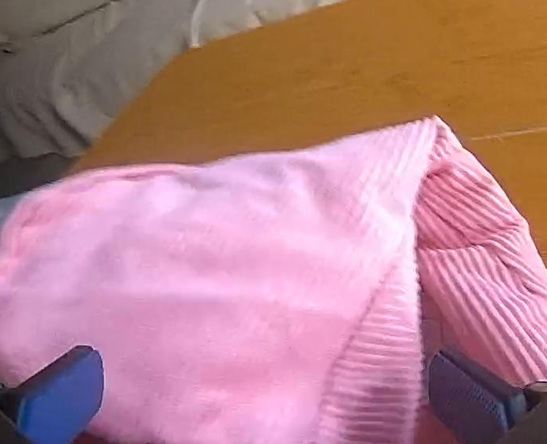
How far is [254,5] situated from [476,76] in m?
0.833

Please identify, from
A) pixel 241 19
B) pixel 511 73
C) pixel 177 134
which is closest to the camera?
pixel 511 73

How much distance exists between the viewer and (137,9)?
1.458 metres

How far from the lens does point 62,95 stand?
1.466 metres

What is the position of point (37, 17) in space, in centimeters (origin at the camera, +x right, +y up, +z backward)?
(-94.4, 81.9, -213.4)

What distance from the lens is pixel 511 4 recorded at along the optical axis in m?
0.386

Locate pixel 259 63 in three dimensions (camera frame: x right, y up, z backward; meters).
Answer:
(-0.012, 0.141, -0.513)

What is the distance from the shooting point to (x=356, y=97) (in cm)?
38.4

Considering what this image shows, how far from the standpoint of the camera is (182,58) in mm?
642

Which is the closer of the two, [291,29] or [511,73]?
[511,73]

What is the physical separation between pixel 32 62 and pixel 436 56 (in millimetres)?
1642

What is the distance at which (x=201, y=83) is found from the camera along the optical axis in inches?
21.50

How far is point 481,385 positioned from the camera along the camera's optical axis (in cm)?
10.2

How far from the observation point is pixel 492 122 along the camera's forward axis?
0.965 feet

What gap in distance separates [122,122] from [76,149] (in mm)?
1063

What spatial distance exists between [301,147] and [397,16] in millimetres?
176

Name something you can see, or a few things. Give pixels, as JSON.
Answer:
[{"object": "pink ribbed sweater", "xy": [193, 280]}]

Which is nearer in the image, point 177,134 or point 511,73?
point 511,73
